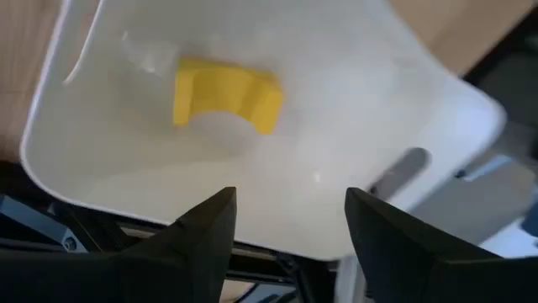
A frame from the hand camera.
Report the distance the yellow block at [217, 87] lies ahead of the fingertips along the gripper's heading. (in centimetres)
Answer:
Around 8.4 centimetres.
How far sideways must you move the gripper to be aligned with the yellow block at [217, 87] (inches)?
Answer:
1.8 inches to the left.
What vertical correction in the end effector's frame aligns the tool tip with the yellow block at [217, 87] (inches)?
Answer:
1.4 inches up.
